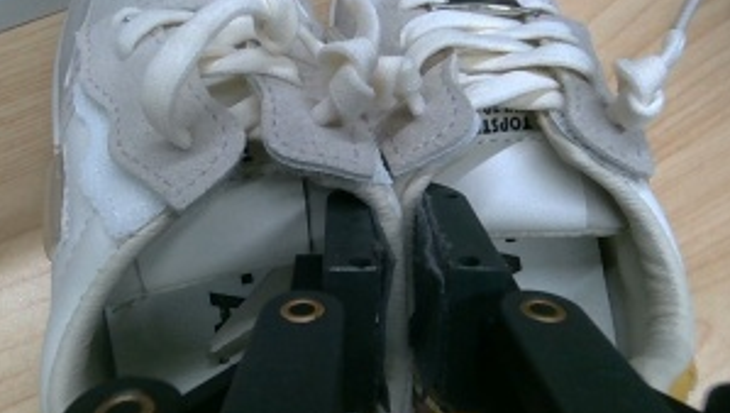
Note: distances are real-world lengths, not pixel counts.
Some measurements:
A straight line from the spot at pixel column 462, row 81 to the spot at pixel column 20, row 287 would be 13 cm long.
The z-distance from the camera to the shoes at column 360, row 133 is 9 cm.
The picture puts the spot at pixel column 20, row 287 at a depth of 14 cm.
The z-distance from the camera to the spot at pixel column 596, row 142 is 10 cm.
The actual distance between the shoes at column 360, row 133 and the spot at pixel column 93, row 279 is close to 5 cm.
